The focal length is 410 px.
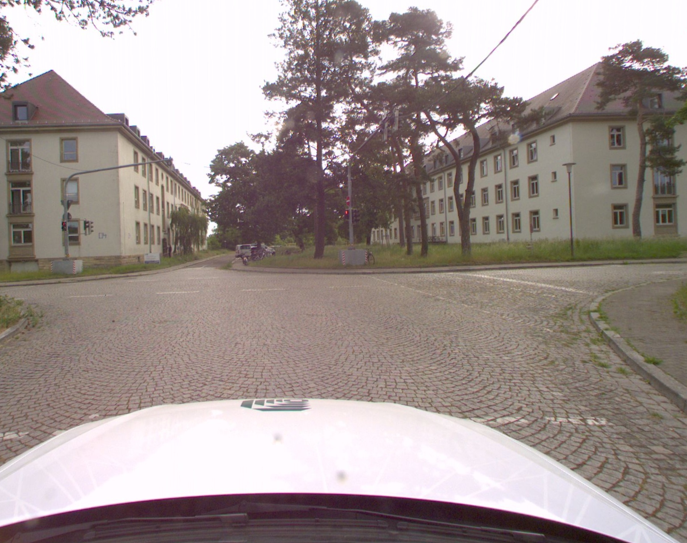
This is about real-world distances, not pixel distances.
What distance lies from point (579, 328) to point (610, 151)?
1568 inches

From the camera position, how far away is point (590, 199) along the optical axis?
134ft

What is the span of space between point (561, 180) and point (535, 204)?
4083 millimetres

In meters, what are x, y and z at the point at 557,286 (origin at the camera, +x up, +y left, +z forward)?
(-0.41, -6.40, 14.33)

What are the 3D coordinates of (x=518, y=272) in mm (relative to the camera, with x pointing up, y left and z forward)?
(15, -7244, 19515)

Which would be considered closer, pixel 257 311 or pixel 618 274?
pixel 257 311

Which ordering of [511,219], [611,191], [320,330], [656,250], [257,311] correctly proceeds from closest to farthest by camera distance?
1. [320,330]
2. [257,311]
3. [656,250]
4. [611,191]
5. [511,219]

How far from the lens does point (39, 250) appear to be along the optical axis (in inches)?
1206

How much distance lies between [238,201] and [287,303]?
3193cm

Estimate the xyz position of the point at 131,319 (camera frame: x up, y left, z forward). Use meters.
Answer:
(-1.05, 4.64, 8.44)

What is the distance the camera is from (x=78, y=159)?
30.8 meters

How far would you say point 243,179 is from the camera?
41.4 m

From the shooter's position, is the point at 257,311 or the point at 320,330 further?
the point at 257,311

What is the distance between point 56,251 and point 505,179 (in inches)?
1849

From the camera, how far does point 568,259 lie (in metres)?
25.7

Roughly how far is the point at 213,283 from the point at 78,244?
73.8 feet

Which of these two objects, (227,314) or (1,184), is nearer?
(227,314)

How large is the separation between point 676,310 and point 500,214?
45.1 metres

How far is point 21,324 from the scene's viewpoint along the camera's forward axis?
7508mm

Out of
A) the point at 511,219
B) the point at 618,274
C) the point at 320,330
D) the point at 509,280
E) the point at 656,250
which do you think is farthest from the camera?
the point at 511,219

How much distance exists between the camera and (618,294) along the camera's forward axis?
11712 millimetres

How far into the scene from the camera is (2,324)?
6784 mm

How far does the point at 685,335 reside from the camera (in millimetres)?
7117
